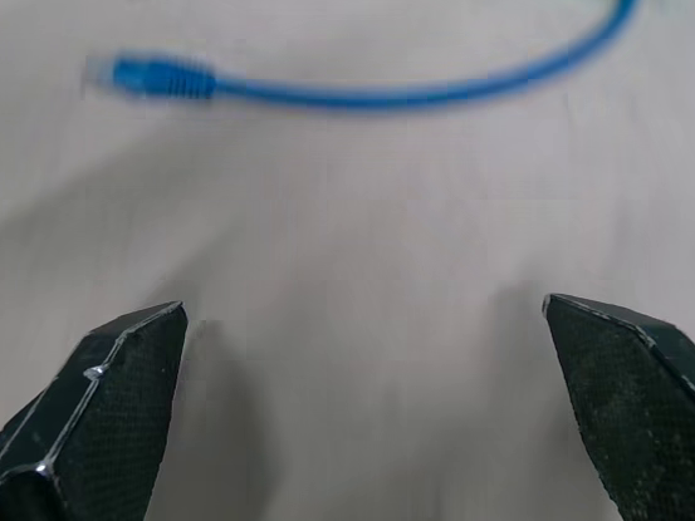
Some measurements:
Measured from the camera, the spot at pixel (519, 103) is 15.0 centimetres away.
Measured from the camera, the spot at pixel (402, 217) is 12.6 centimetres away.
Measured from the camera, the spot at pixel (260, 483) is 9.2 centimetres away.
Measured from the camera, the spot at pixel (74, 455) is 5.8 centimetres away.
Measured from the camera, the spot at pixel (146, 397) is 7.8 centimetres away.
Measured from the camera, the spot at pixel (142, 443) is 7.6 centimetres away.
